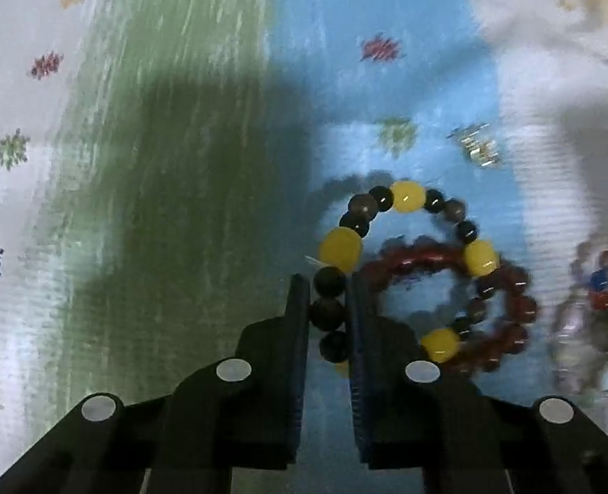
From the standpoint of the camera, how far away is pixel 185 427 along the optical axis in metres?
0.07

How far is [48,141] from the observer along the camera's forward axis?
0.604ft

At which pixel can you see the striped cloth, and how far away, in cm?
[190, 69], 20.1 cm

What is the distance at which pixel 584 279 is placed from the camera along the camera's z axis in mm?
172

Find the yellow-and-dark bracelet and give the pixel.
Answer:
(406, 265)

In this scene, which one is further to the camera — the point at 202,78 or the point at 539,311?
the point at 202,78

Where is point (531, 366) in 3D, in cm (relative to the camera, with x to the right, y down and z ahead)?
(9.5, 5.4, 16.3)

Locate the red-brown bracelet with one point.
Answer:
(474,311)

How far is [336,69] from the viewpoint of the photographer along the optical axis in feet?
0.67

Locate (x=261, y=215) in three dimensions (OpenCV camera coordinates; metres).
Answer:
(-0.018, -0.013, 0.179)

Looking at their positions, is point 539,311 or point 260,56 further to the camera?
point 260,56

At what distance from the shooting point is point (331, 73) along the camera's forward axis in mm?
202

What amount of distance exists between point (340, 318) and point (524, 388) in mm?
99

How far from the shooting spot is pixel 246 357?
0.307 ft

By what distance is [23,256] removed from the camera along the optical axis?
0.17 m

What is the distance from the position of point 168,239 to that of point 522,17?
23.9cm

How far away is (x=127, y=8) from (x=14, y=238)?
5.78 inches

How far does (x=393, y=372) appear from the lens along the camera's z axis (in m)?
0.09

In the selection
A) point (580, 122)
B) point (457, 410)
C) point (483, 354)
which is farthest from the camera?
point (580, 122)

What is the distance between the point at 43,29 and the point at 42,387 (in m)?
0.20
